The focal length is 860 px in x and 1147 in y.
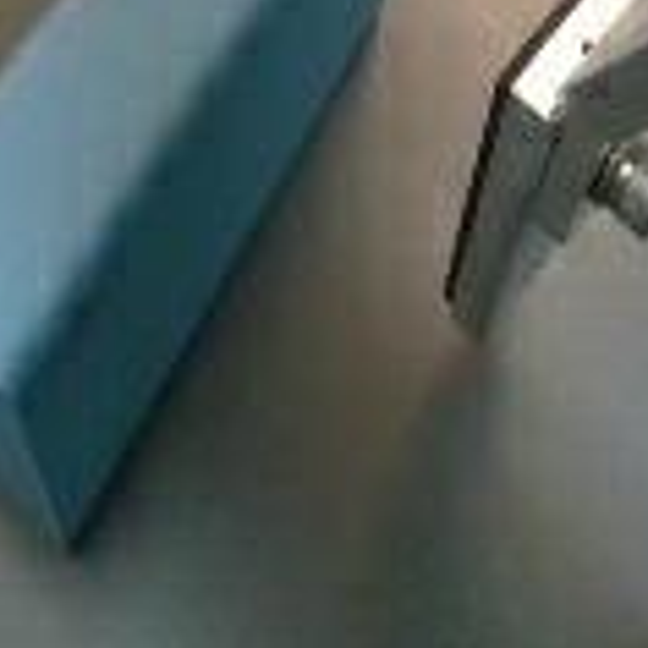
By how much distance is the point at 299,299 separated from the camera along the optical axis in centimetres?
14.5

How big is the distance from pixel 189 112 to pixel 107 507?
4.8 centimetres

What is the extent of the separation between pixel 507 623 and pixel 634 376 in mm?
39

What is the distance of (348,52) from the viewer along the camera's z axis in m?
0.16

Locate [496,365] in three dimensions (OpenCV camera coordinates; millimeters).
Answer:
(28, 5, 143)

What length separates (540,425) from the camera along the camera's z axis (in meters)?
0.14

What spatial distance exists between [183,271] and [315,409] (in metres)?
0.03

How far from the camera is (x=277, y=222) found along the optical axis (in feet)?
0.49

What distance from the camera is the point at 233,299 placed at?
144 mm

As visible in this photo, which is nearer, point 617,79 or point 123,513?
point 617,79

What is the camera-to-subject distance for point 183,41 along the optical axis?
112 millimetres

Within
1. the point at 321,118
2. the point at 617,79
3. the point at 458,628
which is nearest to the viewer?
the point at 617,79

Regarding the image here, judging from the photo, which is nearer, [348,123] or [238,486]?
[238,486]

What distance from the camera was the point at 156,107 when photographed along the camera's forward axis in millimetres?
108

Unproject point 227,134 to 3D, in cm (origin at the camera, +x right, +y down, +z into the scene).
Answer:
(-1.4, -2.0, 12.1)

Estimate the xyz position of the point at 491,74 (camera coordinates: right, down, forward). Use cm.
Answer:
(3.2, -3.7, 16.8)

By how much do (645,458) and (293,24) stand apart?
0.07 meters

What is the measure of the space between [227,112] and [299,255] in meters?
0.04

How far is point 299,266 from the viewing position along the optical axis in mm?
148

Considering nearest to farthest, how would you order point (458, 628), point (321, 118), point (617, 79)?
1. point (617, 79)
2. point (458, 628)
3. point (321, 118)

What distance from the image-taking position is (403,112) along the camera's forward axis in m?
0.16

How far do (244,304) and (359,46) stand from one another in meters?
0.05
